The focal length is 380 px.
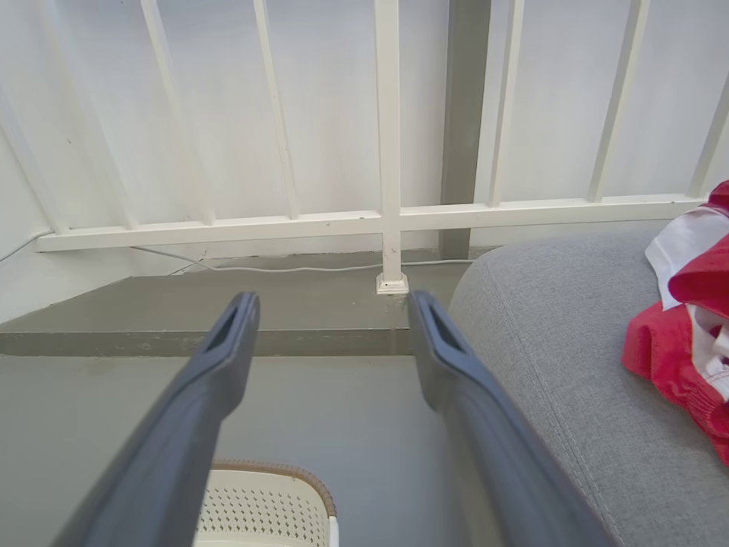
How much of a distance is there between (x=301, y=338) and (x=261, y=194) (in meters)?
0.452

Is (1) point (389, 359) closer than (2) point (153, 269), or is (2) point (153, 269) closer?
(1) point (389, 359)

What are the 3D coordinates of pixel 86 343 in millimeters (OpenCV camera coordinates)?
(-646, 164, 789)

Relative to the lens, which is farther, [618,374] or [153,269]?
[153,269]

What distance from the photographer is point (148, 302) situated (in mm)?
864

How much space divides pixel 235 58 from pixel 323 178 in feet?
1.135

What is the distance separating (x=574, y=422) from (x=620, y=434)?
1.07 inches

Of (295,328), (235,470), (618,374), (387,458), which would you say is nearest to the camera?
(618,374)

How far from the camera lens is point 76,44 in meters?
0.726

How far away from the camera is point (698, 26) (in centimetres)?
72.3

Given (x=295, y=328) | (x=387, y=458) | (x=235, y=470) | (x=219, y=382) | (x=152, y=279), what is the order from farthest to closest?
(x=152, y=279) > (x=295, y=328) > (x=387, y=458) > (x=235, y=470) > (x=219, y=382)

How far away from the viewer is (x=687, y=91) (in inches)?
31.04

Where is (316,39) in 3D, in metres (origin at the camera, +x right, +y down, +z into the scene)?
(-0.106, -0.519, 0.810)

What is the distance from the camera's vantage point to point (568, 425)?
0.911 feet

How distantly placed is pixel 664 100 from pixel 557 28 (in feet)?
0.864

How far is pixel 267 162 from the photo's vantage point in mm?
953

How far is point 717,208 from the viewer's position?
0.342 metres

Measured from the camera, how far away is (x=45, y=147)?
741 mm

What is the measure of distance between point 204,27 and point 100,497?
1000 millimetres

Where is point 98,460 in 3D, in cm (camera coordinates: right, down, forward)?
(-46.5, 33.0, 59.0)

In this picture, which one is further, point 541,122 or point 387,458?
point 541,122

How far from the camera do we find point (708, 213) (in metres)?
0.344

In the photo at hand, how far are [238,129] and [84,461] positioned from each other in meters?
0.789
